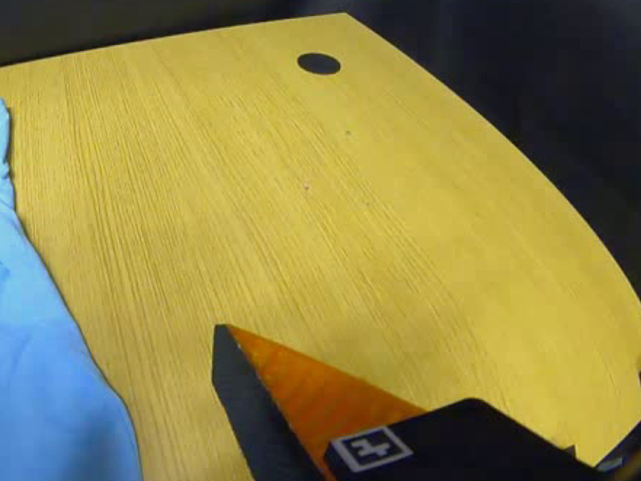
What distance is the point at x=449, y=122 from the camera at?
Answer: 51.9 cm.
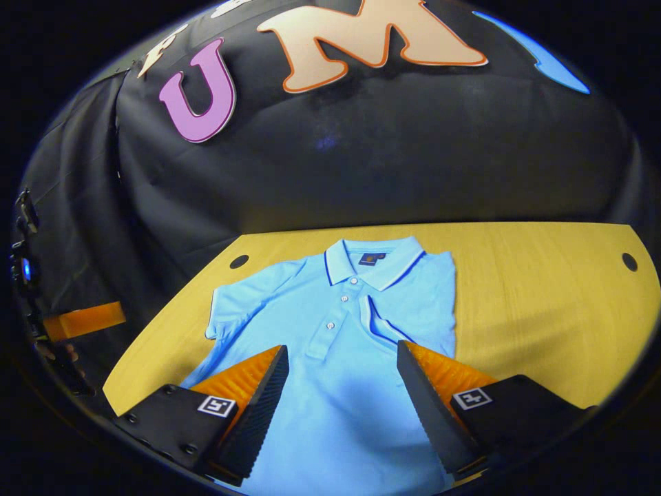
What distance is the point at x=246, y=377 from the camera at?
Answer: 9.4 cm.
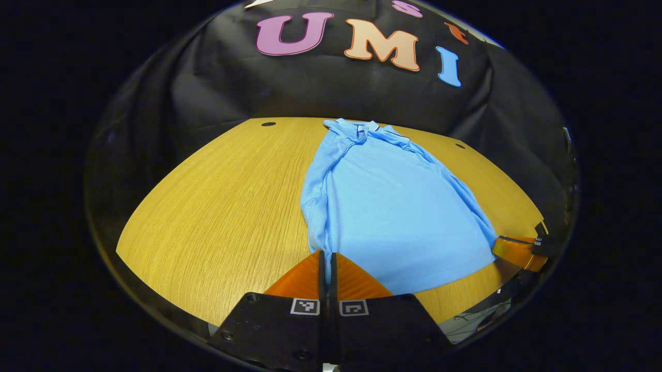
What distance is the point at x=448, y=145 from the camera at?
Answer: 51.9 cm.
